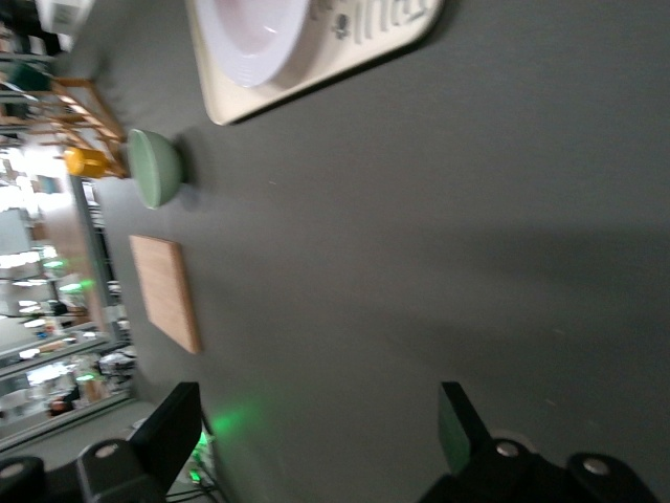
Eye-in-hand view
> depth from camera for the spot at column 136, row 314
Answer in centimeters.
129.1
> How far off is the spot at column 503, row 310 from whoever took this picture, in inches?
11.2
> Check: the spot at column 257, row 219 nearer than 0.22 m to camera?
no
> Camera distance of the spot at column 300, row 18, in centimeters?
35.4
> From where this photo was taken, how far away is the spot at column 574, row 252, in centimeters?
23.9
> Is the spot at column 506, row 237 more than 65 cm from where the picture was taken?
no
